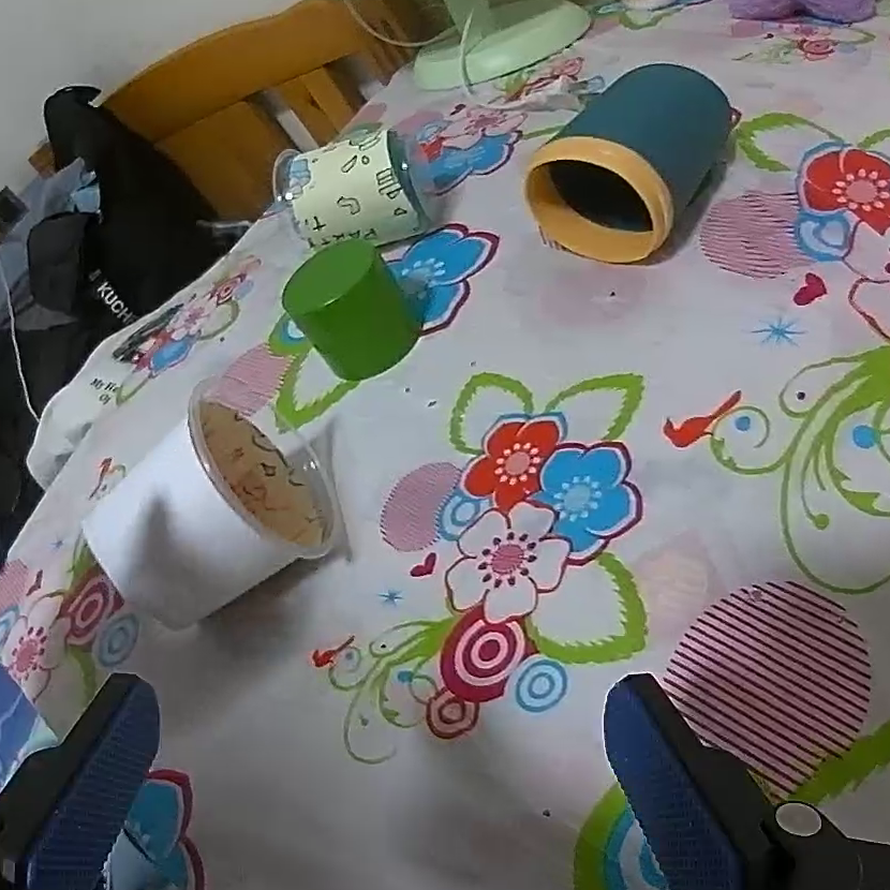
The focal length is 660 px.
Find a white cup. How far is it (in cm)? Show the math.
Pixel: (173, 535)
Endpoints: (144, 459), (275, 572)
Apparent size = √((275 - 144)² + (572 - 459)²) = 173 px
True size ≈ 6.1 cm
Depth = focal length × true size / apparent size = 660 × 6.1 / 173 = 23.3 cm
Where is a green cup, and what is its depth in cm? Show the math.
Pixel: (345, 298)
Endpoints: (311, 343), (393, 277)
Apparent size = √((393 - 311)² + (343 - 277)²) = 105 px
True size ≈ 4.7 cm
Depth = focal length × true size / apparent size = 660 × 4.7 / 105 = 29.5 cm
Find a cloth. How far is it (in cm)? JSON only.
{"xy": [721, 468], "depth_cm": 19.0}
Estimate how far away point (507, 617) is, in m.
0.202
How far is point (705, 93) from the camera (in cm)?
23.6
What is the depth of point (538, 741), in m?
0.175
